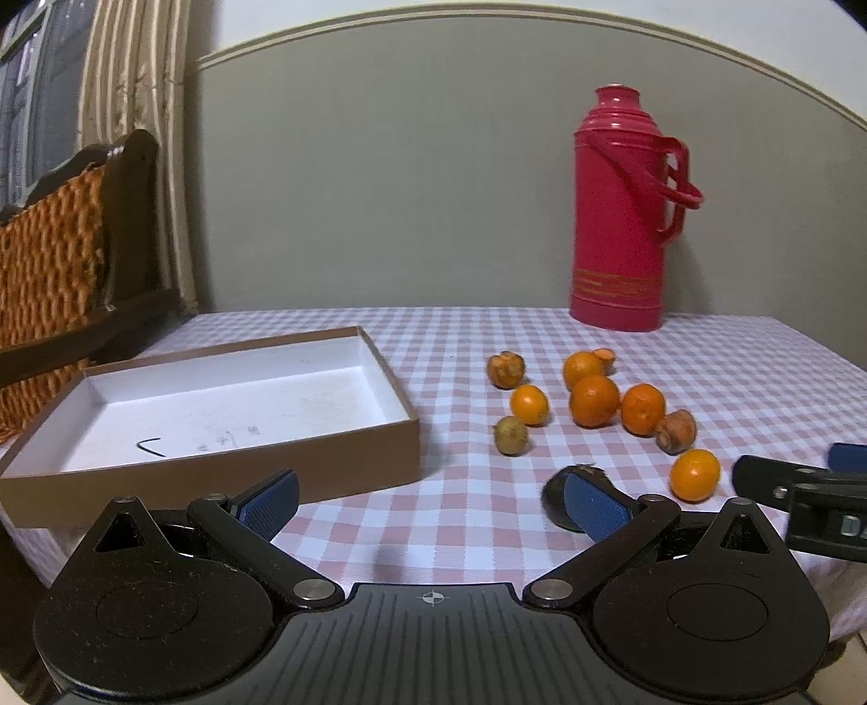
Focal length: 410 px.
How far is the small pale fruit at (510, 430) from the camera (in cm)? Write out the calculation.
Physical size ≈ 2.7 cm
Edges: (510, 416), (510, 455)
Size in pixels = 455 - 416 = 39 px
Depth = focal length * physical size / size in pixels = 410 * 2.7 / 39 = 28.4 cm
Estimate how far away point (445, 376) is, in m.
0.405
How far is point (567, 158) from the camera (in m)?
0.576
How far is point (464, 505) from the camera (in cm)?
22.8
